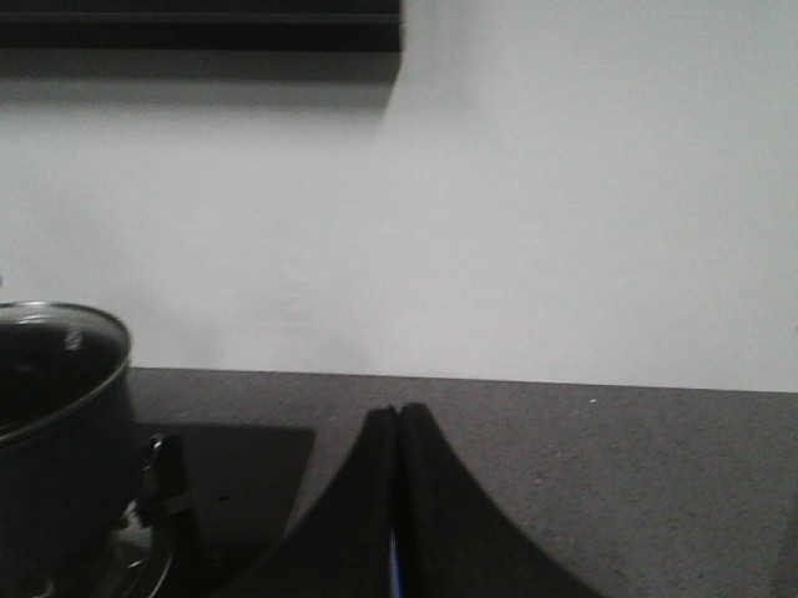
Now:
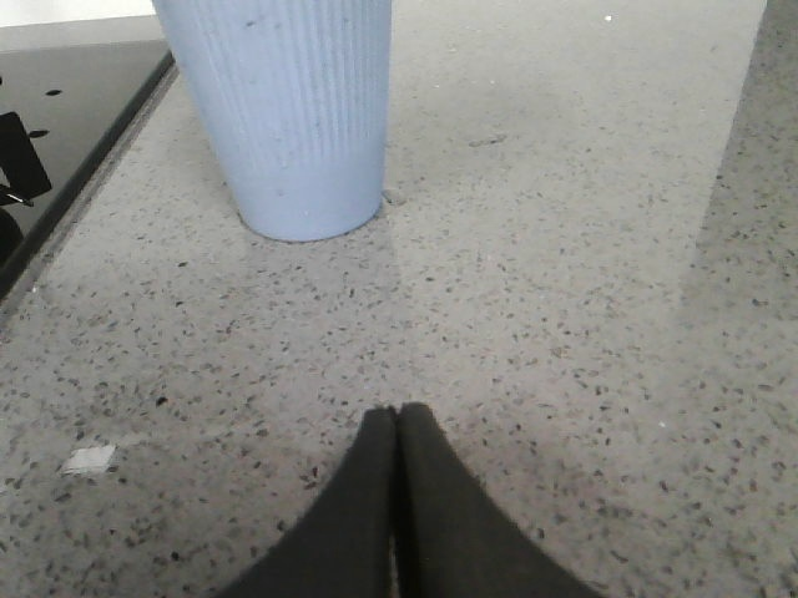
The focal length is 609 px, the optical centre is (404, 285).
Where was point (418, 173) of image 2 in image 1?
out of view
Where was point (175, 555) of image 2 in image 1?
out of view
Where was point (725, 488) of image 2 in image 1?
out of view
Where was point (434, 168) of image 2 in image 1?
out of view
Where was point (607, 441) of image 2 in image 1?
out of view
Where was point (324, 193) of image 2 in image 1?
out of view
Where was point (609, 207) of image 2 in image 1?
out of view
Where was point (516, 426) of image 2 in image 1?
out of view
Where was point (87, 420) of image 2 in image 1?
out of view
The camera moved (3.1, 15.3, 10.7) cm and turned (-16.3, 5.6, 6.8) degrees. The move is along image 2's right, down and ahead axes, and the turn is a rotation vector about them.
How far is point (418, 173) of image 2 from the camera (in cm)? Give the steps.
In image 1: out of view, so can't triangulate
Estimated depth ≈ 26.4 cm
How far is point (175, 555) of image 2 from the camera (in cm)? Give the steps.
In image 1: out of view, so can't triangulate
Estimated depth ≈ 13.2 cm
